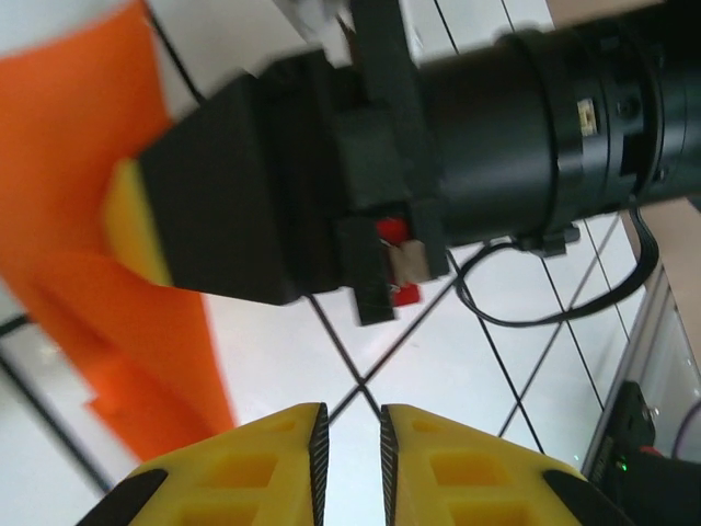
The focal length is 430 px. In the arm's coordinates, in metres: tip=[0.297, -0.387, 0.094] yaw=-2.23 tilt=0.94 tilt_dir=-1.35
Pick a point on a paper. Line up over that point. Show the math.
Paper: pixel (77, 164)
Spot straight below the gripper: (203, 397)
Offset right in the image ≈ -0.048 m
Offset up in the image ≈ 0.074 m
Image right, in the arm's axes = (cos(yaw), sin(yaw)) = (cos(-2.23), sin(-2.23)) = (-0.612, -0.790)
Image up, in the arm's axes = (-sin(yaw), cos(yaw)) = (0.790, -0.612)
Move = offset right * image right + offset up * image up = -0.048 * (-0.612, -0.790) + 0.074 * (0.790, -0.612) = (0.088, -0.007) m
Goal = tip + move = (0.297, -0.387) + (0.088, -0.007) = (0.385, -0.394) m
Distance to move = sqrt(0.088^2 + (-0.007)^2) = 0.088 m
Lined up to begin with (within 0.02 m)? 0.088 >= 0.02, so no
